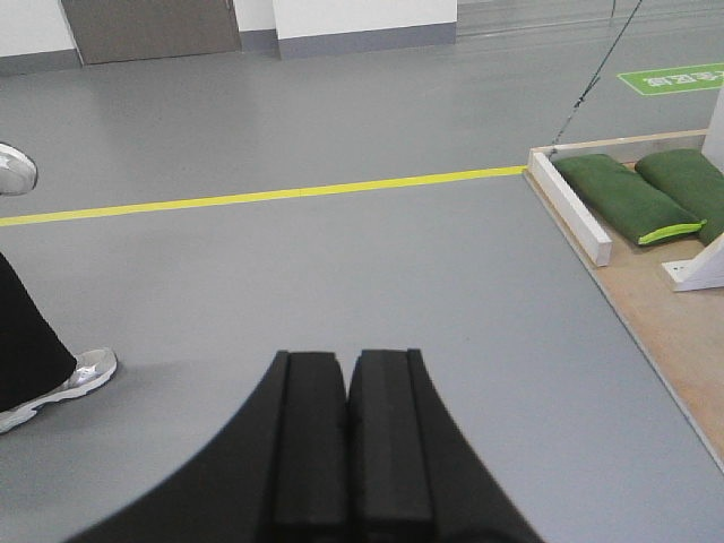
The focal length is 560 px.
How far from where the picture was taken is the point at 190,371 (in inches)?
52.91

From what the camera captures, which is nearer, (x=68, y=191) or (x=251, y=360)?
(x=251, y=360)

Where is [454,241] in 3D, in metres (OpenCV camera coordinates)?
(0.311, -0.011, 1.646)

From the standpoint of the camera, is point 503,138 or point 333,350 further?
point 503,138

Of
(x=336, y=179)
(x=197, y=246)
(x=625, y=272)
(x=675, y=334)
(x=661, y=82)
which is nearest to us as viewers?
(x=675, y=334)

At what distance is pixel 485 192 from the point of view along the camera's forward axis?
184.3 cm

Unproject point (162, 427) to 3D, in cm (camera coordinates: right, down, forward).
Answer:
(-40.2, 39.4, 122.3)

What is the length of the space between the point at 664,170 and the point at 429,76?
1.362 m

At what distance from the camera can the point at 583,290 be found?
55.94 inches

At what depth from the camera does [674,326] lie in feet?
4.160

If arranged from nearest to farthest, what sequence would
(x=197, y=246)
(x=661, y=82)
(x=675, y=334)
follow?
1. (x=675, y=334)
2. (x=197, y=246)
3. (x=661, y=82)

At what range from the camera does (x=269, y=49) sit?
11.115 ft

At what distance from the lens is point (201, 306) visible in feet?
5.036

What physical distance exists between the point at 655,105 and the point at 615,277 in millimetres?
1183

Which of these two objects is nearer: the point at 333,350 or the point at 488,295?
the point at 333,350

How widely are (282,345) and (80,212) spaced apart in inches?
43.67

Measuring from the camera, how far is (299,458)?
0.322ft

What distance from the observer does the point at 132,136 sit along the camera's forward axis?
254.6 centimetres

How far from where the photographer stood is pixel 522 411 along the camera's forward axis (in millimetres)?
1156

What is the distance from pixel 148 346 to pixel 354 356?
534 millimetres

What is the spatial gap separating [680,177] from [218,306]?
1352 mm

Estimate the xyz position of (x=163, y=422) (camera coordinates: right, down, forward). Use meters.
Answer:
(-0.402, 0.387, 1.232)

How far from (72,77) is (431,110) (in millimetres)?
2195
